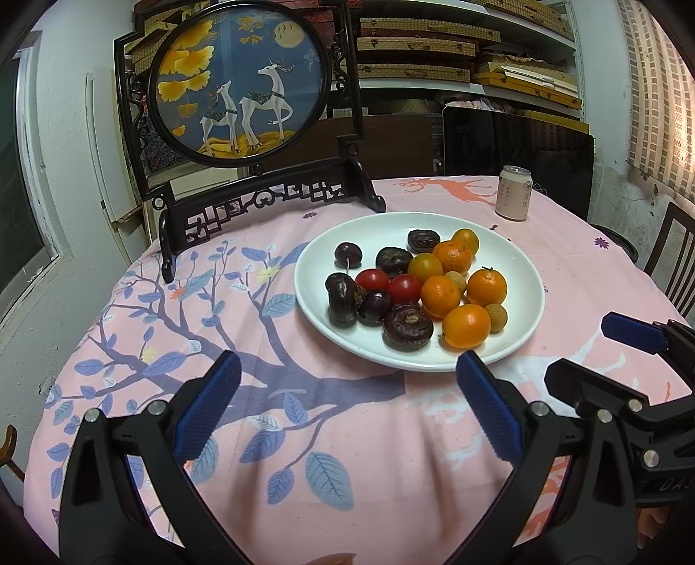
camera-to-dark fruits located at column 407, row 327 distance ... 20.2 cm
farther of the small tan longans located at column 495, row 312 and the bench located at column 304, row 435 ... the small tan longans
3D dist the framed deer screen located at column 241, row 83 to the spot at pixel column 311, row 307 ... 36.7 cm
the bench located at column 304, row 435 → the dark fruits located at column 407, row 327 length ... 11.2 cm
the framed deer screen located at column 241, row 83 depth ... 31.4 cm
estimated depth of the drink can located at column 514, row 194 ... 37.9 cm
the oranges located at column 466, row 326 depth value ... 18.6 cm
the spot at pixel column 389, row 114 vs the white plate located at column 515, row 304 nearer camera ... the white plate located at column 515, row 304
